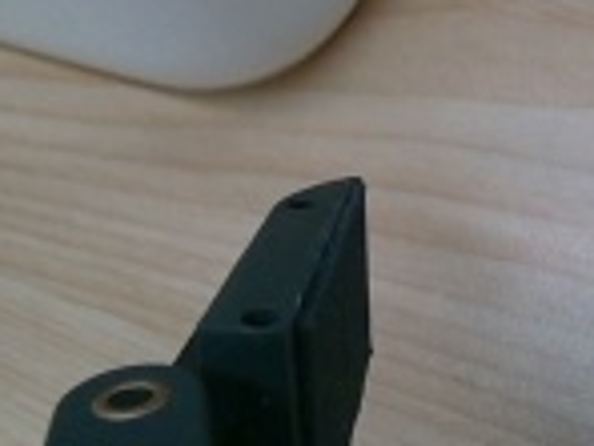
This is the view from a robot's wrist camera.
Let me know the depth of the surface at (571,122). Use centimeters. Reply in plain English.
The range from the camera to the surface at (571,122) is 15.9 centimeters.
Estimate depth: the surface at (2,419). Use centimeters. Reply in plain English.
Looking through the camera, the surface at (2,419) is about 17.0 centimeters away.
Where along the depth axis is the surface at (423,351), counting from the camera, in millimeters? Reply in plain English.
The distance from the camera to the surface at (423,351) is 149 millimeters.
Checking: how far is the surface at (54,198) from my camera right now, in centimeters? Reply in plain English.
Seen from the camera, the surface at (54,198) lies at a depth of 19.0 centimeters.
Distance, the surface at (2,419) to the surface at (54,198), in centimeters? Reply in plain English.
The distance from the surface at (2,419) to the surface at (54,198) is 4.5 centimeters.
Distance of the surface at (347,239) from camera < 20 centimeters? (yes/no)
yes
